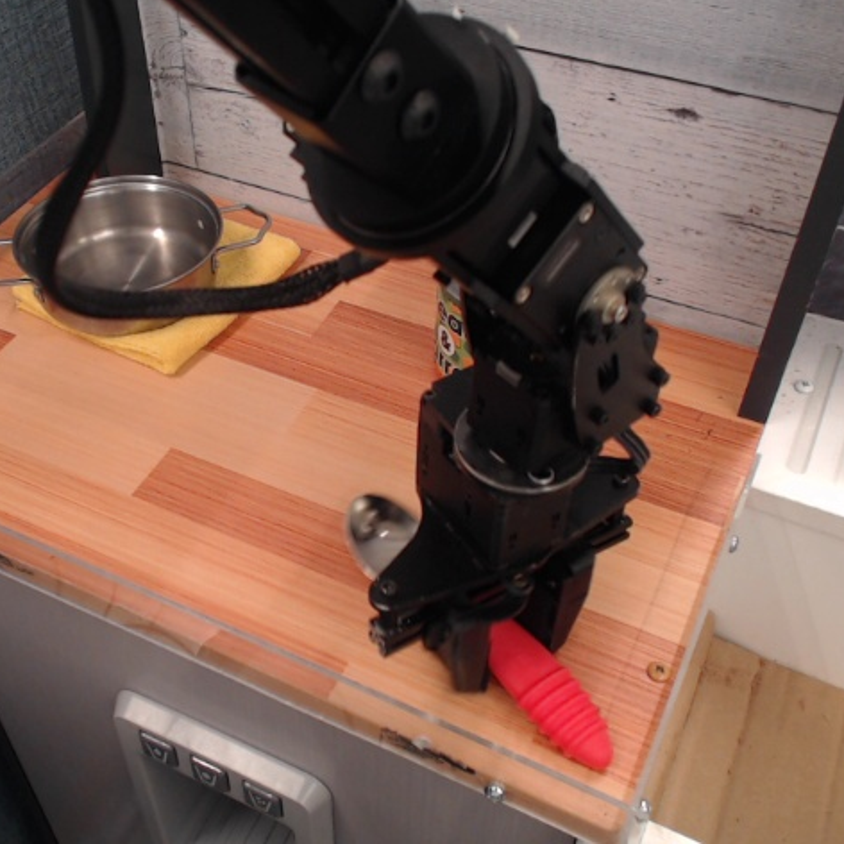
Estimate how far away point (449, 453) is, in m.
0.340
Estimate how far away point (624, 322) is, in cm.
27.5
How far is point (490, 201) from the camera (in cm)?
20.3
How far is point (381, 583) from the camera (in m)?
0.341
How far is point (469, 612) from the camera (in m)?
0.351
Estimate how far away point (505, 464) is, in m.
0.316
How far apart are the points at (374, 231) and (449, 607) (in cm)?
16.8
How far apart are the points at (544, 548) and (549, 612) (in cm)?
4.8
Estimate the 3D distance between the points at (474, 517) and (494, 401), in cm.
4.9
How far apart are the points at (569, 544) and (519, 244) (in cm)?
15.3
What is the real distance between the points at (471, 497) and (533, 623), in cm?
8.8
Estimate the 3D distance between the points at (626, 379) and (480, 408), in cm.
4.3
